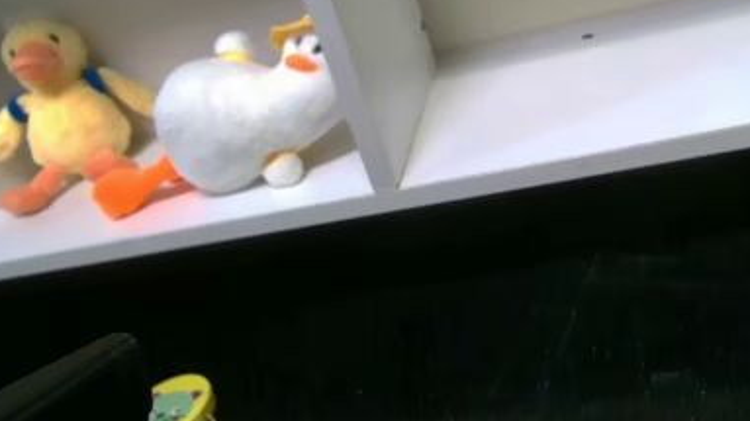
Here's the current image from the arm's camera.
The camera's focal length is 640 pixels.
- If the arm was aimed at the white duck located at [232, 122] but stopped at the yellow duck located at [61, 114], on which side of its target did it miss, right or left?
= left
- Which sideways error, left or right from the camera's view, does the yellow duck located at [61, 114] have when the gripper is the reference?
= left
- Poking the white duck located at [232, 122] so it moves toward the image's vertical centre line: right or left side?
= left
